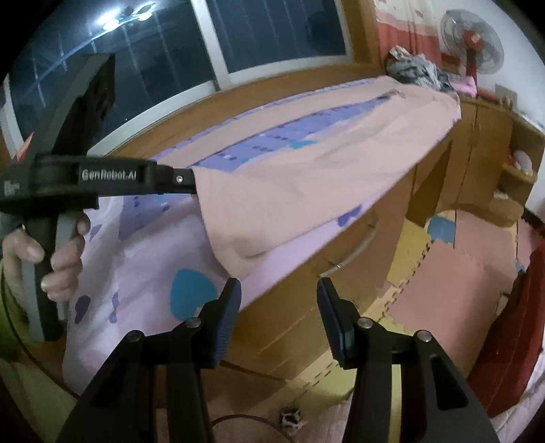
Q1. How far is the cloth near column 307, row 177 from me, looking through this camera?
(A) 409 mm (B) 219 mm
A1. (B)

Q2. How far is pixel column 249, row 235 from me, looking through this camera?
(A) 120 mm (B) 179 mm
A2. (B)

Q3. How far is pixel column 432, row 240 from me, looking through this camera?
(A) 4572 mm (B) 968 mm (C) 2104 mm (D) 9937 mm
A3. (B)

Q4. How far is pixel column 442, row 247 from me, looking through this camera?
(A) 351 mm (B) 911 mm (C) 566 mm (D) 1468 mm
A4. (B)

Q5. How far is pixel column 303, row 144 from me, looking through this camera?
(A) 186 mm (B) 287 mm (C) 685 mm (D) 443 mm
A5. (B)

